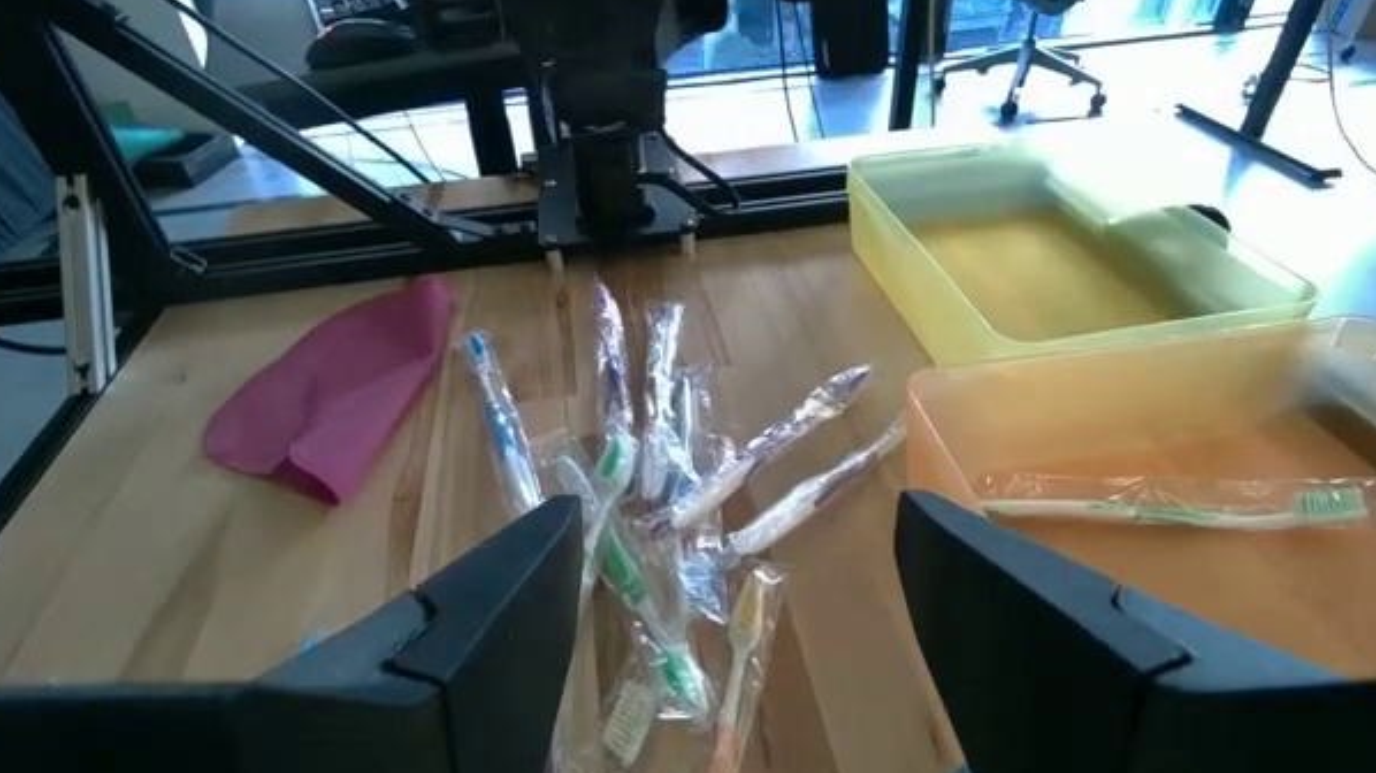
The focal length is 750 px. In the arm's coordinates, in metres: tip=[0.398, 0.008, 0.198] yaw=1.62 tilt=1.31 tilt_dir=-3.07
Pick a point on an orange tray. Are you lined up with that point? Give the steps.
Orange tray: at (1186, 585)
Spot straight below the gripper: below the image
Gap right in the image ≈ 0.196 m
Gap up in the image ≈ 0.141 m
Image right, in the arm's axes = (cos(yaw), sin(yaw)) = (cos(1.62), sin(1.62)) = (-0.049, 0.999)
Image up, in the arm's axes = (-sin(yaw), cos(yaw)) = (-0.999, -0.049)
Move = gap right × image right + gap up × image up = 0.196 × (-0.049, 0.999) + 0.141 × (-0.999, -0.049) = (-0.150, 0.189) m
Goal = tip + move = (0.398, 0.008) + (-0.150, 0.189) = (0.248, 0.197) m
Distance to move = √((-0.150)² + 0.189²) = 0.241 m
Lined up (within 0.02 m)? 0.241 ≥ 0.02, so no
